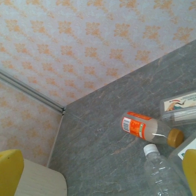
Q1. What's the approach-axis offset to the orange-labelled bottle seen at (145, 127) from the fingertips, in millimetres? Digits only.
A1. 239

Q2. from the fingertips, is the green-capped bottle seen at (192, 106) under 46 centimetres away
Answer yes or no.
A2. Yes

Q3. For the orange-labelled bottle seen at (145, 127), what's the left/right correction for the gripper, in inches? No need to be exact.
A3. right by 4

